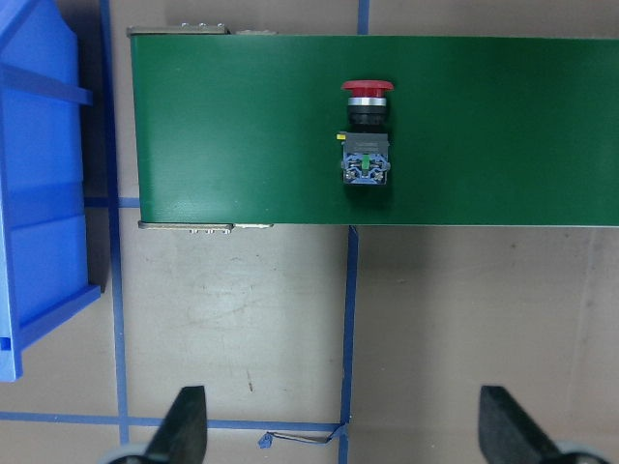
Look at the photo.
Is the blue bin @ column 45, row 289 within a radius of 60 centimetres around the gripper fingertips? Yes
